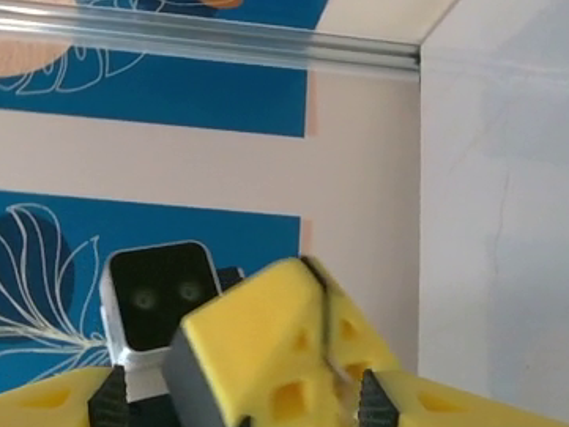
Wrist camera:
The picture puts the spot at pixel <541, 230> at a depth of 19.5 inches.
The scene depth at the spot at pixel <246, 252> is 31.3 inches.
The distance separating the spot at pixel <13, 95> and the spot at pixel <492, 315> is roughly 24.9 inches.
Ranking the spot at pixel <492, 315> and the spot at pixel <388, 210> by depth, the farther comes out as the spot at pixel <388, 210>.
